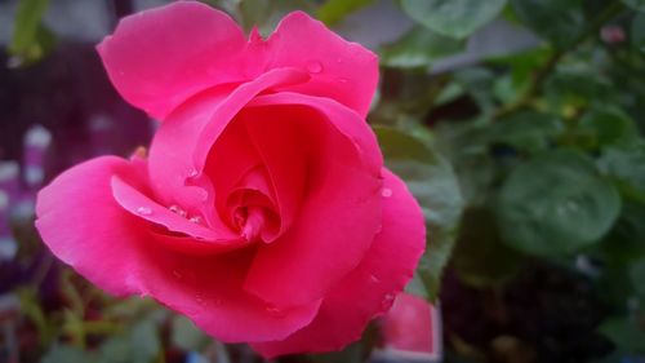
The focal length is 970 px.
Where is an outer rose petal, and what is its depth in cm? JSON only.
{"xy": [147, 257], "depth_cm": 20.5}
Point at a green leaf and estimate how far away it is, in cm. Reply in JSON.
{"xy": [428, 197], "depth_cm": 27.0}
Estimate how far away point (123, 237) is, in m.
0.207
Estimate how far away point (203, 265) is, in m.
0.211
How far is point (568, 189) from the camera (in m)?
0.330
